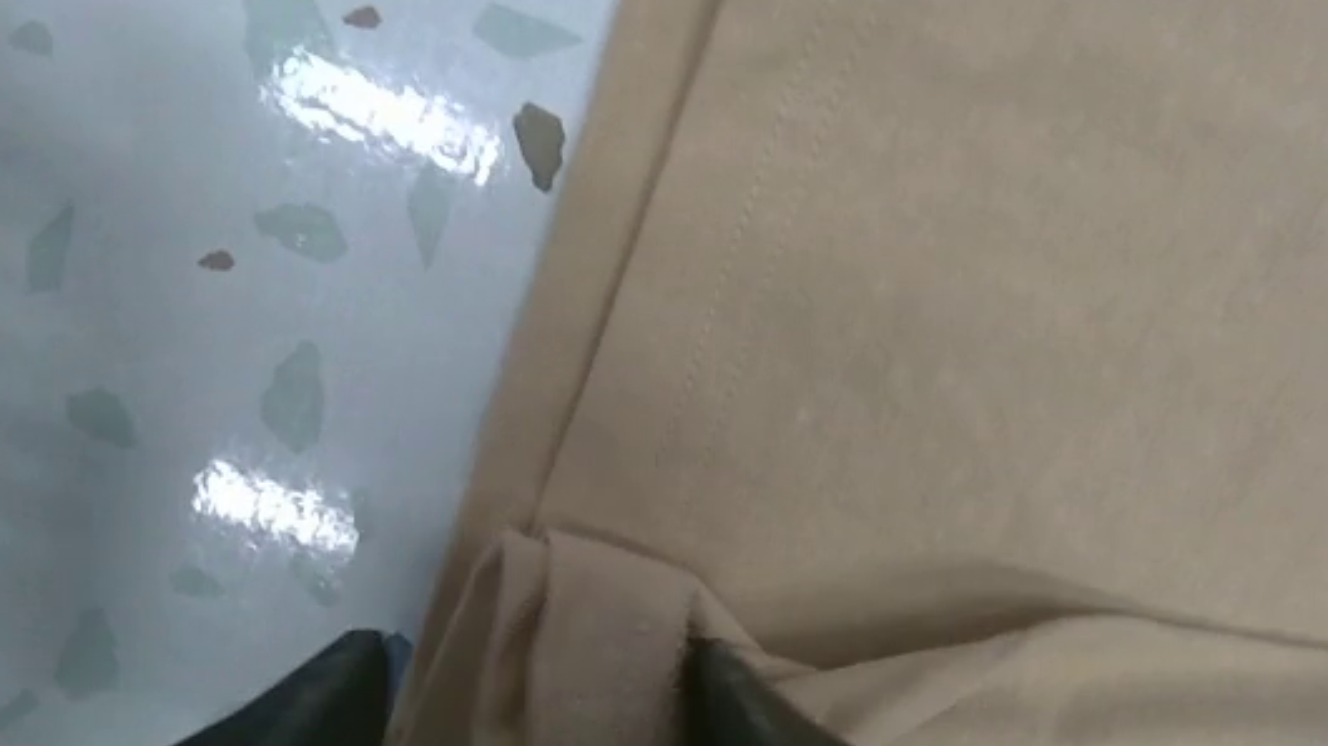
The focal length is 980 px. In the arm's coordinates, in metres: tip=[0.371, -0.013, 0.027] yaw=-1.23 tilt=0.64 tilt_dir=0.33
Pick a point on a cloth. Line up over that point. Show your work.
Cloth: pixel (940, 375)
Where the gripper would land: (537, 657)
Offset right in the picture ≈ 0.065 m
Offset up in the picture ≈ 0.042 m
Picture right, in the arm's axes = (cos(yaw), sin(yaw)) = (cos(-1.23), sin(-1.23)) = (0.334, -0.942)
Picture up, in the arm's axes = (-sin(yaw), cos(yaw)) = (0.942, 0.334)
Move = offset right · picture right + offset up · picture up = 0.065 · (0.334, -0.942) + 0.042 · (0.942, 0.334) = (0.061, -0.047) m
Goal = tip + move = (0.371, -0.013) + (0.061, -0.047) = (0.432, -0.060) m
Length of the move = √(0.061² + (-0.047)²) = 0.077 m
Lined up before the move (within 0.02 m)? 0.077 ≥ 0.02, so no
